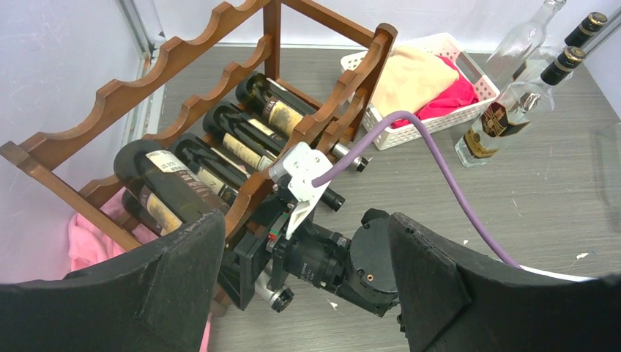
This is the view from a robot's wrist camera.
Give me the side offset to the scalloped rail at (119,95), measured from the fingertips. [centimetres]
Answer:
For the scalloped rail at (119,95): 21.7cm left.
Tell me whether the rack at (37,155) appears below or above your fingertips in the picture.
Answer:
In the picture, the rack at (37,155) is above the fingertips.
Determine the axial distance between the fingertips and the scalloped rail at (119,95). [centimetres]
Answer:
22.3cm forward.
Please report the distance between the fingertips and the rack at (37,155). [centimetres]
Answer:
That's about 32.2cm.
